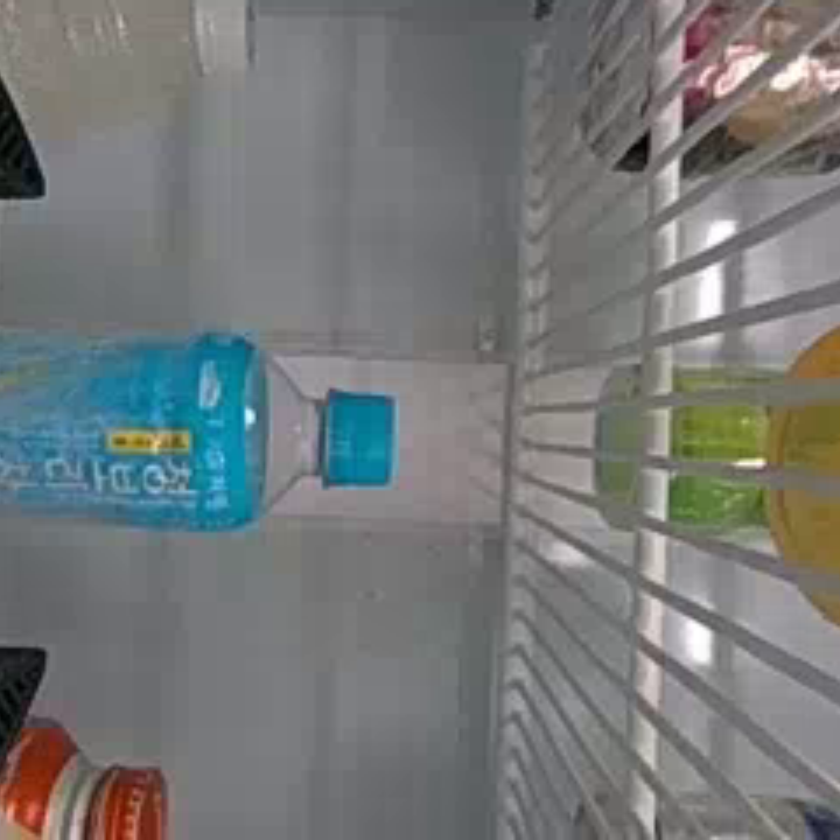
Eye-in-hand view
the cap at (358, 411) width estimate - 2.1 centimetres
